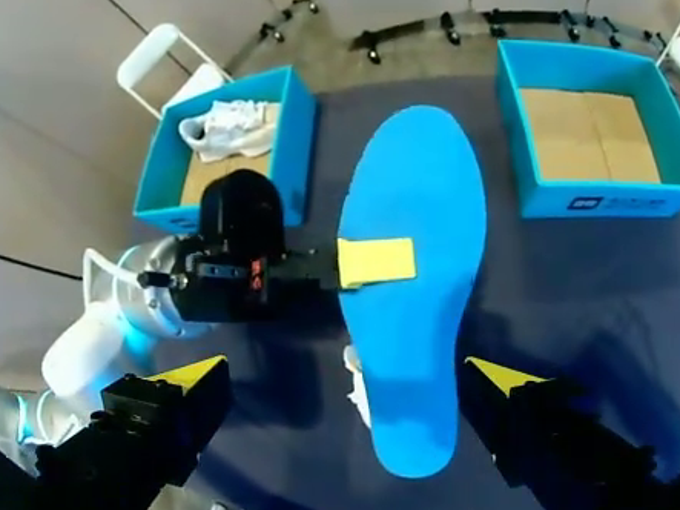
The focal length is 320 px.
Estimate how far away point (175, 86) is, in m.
1.680
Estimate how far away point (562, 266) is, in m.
0.468
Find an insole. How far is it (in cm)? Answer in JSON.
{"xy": [427, 183], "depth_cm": 18.0}
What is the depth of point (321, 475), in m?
0.494
